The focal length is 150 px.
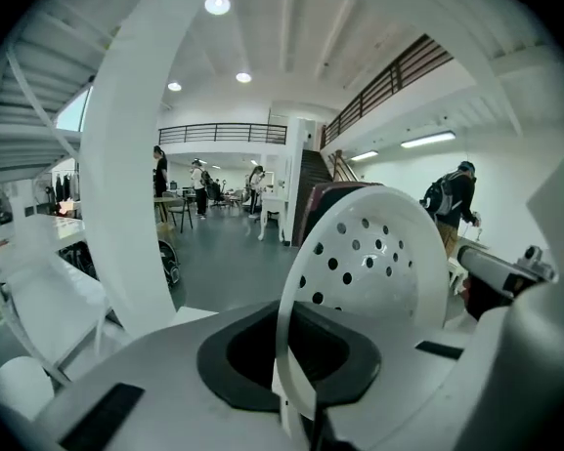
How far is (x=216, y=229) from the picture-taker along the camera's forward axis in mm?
2877

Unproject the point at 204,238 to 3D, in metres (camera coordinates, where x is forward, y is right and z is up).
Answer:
(2.394, -1.353, -0.225)

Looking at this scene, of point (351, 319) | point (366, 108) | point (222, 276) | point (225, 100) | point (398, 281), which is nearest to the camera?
point (351, 319)

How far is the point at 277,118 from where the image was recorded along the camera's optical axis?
501.8 centimetres

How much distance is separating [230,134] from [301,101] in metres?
3.015

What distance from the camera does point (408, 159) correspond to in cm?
257.3

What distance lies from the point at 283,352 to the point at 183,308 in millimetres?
574

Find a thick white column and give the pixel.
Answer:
[146, 180]

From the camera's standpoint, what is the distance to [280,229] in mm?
2717

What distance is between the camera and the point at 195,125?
15.325 ft

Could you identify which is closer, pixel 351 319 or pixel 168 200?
pixel 351 319

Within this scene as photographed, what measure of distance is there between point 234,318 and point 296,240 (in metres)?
2.405

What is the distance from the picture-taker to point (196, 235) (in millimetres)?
2466

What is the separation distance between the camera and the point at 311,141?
541.4 centimetres

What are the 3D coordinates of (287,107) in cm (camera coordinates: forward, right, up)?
(481.2, 22.9, 453.2)

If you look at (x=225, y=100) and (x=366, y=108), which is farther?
(x=225, y=100)

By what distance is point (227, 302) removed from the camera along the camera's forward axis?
1.177m

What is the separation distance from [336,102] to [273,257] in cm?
595.1
